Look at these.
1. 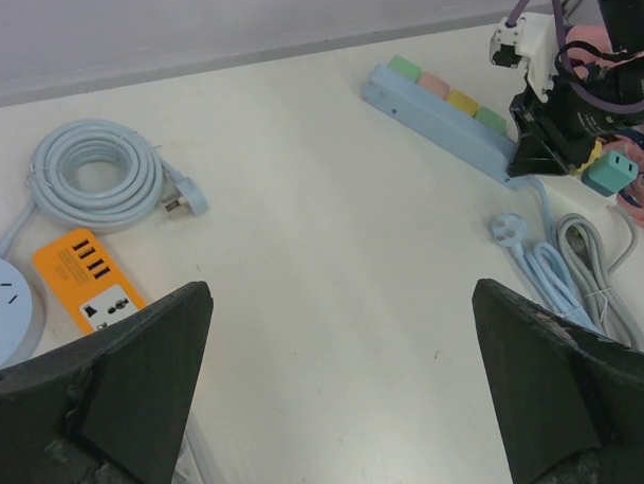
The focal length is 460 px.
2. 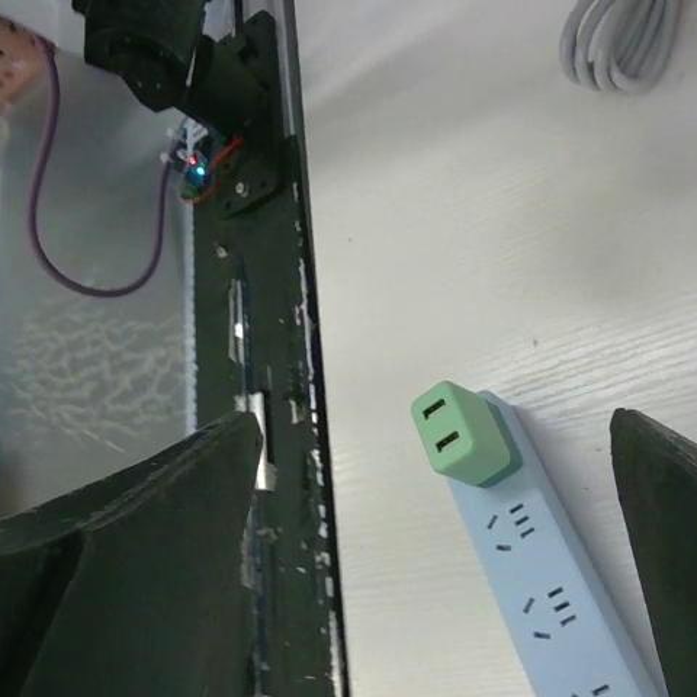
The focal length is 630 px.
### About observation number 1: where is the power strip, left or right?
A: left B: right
A: left

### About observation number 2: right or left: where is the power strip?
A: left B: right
B: right

